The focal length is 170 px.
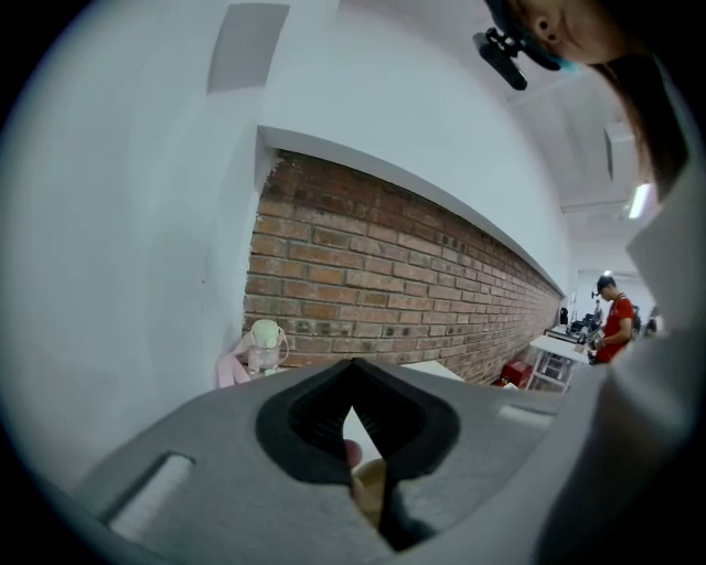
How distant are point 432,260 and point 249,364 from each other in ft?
2.40

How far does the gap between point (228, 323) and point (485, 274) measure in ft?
3.90

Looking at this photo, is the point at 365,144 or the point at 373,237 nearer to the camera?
the point at 365,144

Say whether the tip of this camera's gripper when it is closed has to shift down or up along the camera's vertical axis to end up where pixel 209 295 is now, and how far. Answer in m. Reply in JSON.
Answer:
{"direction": "up", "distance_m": 0.022}

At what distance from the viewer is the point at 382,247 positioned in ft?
1.88

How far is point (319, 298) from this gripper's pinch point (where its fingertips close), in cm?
41.8

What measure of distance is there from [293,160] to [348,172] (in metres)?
0.18

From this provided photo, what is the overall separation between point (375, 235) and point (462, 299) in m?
0.57

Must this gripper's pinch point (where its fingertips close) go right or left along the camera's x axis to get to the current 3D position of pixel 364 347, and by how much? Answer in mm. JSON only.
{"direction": "right", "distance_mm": 39}

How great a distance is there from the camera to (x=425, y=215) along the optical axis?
0.62m

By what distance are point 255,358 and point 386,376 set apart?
0.40 meters

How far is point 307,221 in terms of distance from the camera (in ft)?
1.59

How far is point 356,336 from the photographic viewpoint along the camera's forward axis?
56.7 cm

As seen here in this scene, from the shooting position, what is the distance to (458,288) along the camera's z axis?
0.73 metres

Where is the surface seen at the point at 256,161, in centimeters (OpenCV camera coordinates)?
(-25.2, -31.2, 35.1)

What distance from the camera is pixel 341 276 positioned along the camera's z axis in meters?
0.53

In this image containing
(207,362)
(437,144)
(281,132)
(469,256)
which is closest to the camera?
(207,362)

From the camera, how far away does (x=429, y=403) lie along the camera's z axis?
0.06m

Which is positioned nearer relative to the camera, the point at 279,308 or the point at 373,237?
the point at 279,308

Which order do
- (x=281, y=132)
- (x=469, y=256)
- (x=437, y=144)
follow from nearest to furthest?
(x=281, y=132)
(x=437, y=144)
(x=469, y=256)

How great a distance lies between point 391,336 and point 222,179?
0.68 meters

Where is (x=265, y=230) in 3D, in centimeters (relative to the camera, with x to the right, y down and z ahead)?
(-25.3, -14.4, 44.6)

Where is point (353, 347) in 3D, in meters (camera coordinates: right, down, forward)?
(0.007, 0.242, 0.566)

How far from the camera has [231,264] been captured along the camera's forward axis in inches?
13.78

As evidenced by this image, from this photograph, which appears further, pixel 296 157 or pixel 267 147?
pixel 296 157

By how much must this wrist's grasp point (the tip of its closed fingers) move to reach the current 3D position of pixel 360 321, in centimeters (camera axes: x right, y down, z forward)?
(2.2, 9.5, 45.8)

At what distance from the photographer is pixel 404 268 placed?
0.61m
